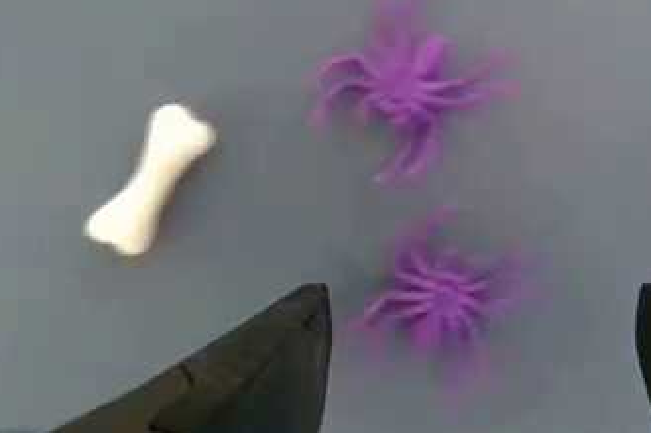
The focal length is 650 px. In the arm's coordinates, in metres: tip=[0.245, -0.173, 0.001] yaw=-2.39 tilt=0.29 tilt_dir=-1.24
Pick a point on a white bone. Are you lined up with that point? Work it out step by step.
White bone: at (148, 178)
Going straight down, the gripper lands at: (473, 306)
Offset right in the picture ≈ -0.057 m
Offset up in the picture ≈ 0.024 m
Picture right, in the arm's axes = (cos(yaw), sin(yaw)) = (cos(-2.39), sin(-2.39)) = (-0.731, -0.683)
Picture up, in the arm's axes = (-sin(yaw), cos(yaw)) = (0.683, -0.731)
Move = offset right × picture right + offset up × picture up = -0.057 × (-0.731, -0.683) + 0.024 × (0.683, -0.731) = (0.058, 0.021) m
Target = tip + move = (0.245, -0.173) + (0.058, 0.021) = (0.303, -0.152) m
Length of the move = √(0.058² + 0.021²) = 0.062 m
Lined up (within 0.02 m)? 0.062 ≥ 0.02, so no
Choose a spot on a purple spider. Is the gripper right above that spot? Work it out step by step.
Purple spider: at (437, 296)
Going straight down, the gripper lands at: (473, 306)
Offset right in the picture ≈ -0.007 m
Offset up in the picture ≈ 0.003 m
Picture right, in the arm's axes = (cos(yaw), sin(yaw)) = (cos(-2.39), sin(-2.39)) = (-0.731, -0.683)
Picture up, in the arm's axes = (-sin(yaw), cos(yaw)) = (0.683, -0.731)
Move = offset right × picture right + offset up × picture up = -0.007 × (-0.731, -0.683) + 0.003 × (0.683, -0.731) = (0.007, 0.003) m
Target = tip + move = (0.245, -0.173) + (0.007, 0.003) = (0.252, -0.170) m
Length of the move = √(0.007² + 0.003²) = 0.008 m
Lined up (within 0.02 m)? 0.008 < 0.02, so yes
